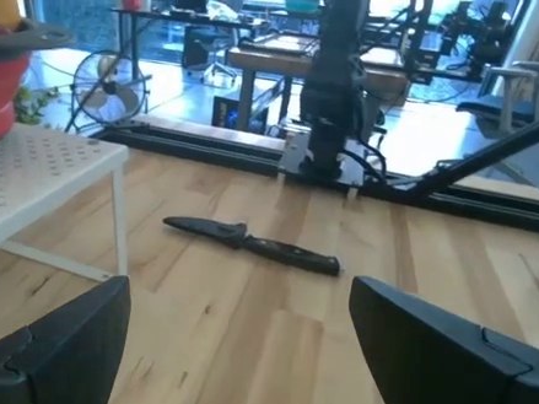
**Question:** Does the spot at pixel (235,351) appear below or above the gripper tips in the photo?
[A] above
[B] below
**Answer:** [B]

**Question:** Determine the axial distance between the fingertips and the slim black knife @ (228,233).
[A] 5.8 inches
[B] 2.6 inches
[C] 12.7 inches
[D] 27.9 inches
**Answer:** [C]

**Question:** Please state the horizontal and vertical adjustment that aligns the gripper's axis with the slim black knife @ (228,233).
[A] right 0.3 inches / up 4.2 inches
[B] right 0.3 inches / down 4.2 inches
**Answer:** [B]

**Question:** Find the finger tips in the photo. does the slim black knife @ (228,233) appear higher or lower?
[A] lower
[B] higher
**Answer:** [B]

